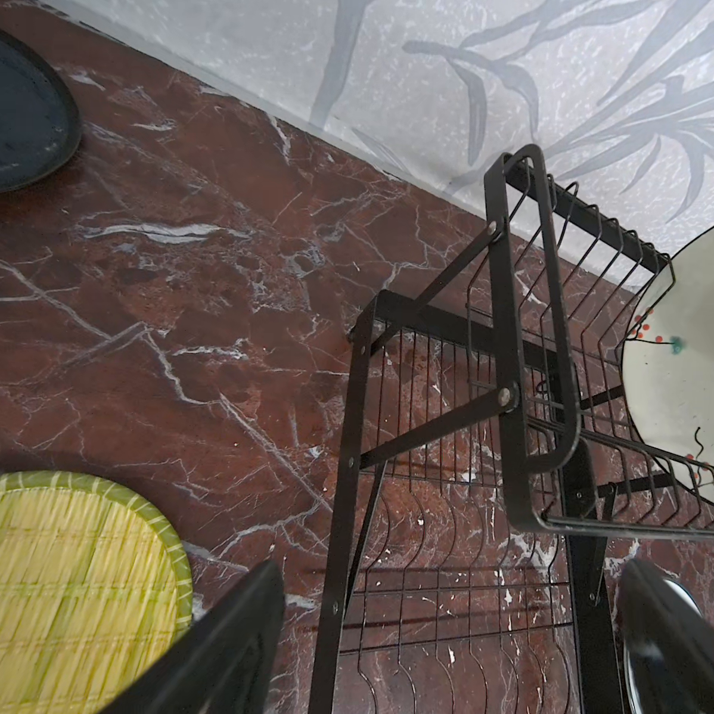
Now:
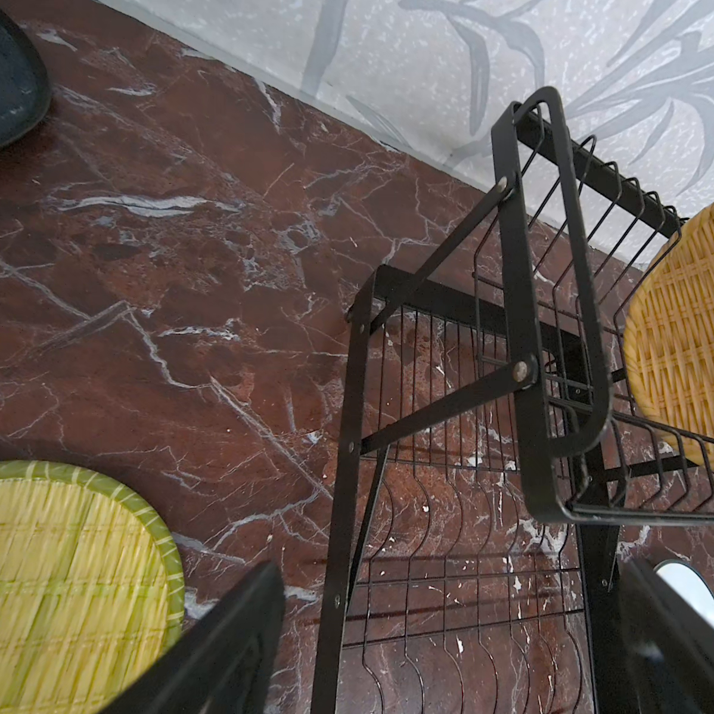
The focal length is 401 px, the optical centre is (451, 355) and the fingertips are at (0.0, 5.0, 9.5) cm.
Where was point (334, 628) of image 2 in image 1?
[331, 635]
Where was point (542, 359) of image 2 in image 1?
[524, 384]
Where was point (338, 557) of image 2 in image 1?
[337, 567]
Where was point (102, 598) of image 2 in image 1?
[116, 601]
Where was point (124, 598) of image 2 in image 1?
[136, 602]
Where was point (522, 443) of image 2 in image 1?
[505, 460]
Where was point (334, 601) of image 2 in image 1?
[332, 608]
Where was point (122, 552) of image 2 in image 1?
[135, 558]
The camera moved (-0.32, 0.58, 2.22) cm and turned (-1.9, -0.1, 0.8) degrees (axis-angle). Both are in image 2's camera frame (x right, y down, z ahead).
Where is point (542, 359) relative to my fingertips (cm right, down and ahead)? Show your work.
Same point in image 1: (524, 384)
Lens distortion: small
Without the rotation = (524, 384) rotated by (1.9, 0.1, -0.8) degrees = (525, 370)
Disparity in x = 525 − 542 = -17 px
Pixels from centre = 525 − 451 = 74 px
Depth = (focal length × move right − pixels from centre × move ahead) / disparity = (401 × (-0.32) − 74 × 2.22) / (-17) = (-128.32 − 164.28) / (-17) = -292.6 / (-17) = 17.2 cm
Right of the camera = (x − centre x) × depth / focal length = (542 − 451) × 17.2 / 401 = 3.9 cm
Down from the camera = (y − centre y) × depth / focal length = (359 − 355) × 17.2 / 401 = 0.2 cm
Offset = (right, down, depth) − fingertips = (3.9, 0.2, 17.2) − (0.0, 5.0, 9.5) = (3.9, -4.8, 7.7) cm
Would the fingertips close on that exact spot? no
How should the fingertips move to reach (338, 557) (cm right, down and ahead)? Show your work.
Same point in image 1: (337, 567)
Lens distortion: small
Without the rotation = (337, 567) rotated by (1.9, 0.1, -0.8) degrees = (342, 552)
Disparity in y = 552 − 557 = -5 px, too small to triangulate
Estimated depth ≈ 27.4 cm
Right of the camera ≈ -7.7 cm
Down from the camera ≈ 13.0 cm
Offset = (right, down, depth) − fingertips = (-7.7, 13.0, 27.4) − (0.0, 5.0, 9.5) = (-7.7, 8.0, 17.9) cm
Would the fingertips close on that exact spot? no
